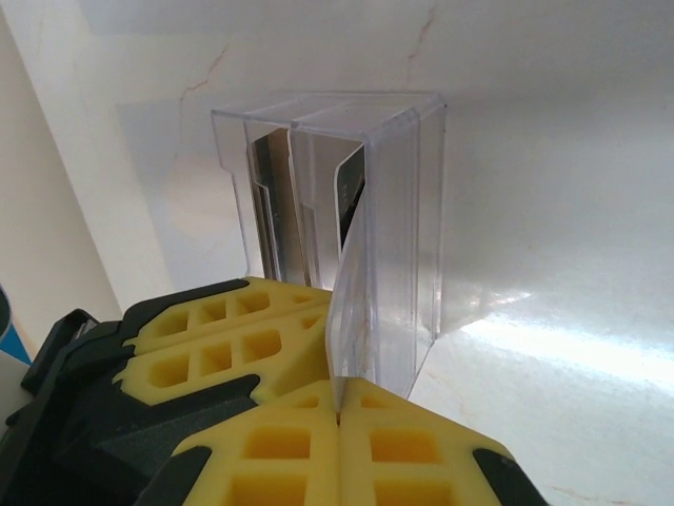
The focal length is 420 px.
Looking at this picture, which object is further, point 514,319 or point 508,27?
point 514,319

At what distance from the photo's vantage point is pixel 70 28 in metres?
0.369

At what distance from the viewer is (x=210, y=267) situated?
1.084ft

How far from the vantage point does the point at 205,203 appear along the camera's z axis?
29.5cm

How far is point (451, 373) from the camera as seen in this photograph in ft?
0.598

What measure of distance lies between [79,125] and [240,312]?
449 millimetres

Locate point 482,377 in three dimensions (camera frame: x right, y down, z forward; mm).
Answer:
(61, 52, 170)

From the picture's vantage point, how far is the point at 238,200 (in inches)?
10.25

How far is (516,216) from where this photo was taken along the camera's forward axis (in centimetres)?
13.6

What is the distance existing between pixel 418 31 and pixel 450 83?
0.021m

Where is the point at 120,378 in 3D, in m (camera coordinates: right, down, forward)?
(-0.053, 0.031, 0.102)

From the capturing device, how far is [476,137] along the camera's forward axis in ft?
0.447

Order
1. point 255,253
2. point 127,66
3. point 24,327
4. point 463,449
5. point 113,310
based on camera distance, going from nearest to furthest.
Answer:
point 463,449, point 255,253, point 127,66, point 24,327, point 113,310

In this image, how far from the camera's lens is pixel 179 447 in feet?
0.208

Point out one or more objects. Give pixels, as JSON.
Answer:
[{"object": "clear box", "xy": [416, 211]}]

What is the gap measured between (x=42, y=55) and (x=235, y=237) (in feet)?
1.248

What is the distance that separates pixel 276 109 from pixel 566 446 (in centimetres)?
18.2

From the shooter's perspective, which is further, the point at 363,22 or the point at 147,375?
the point at 363,22
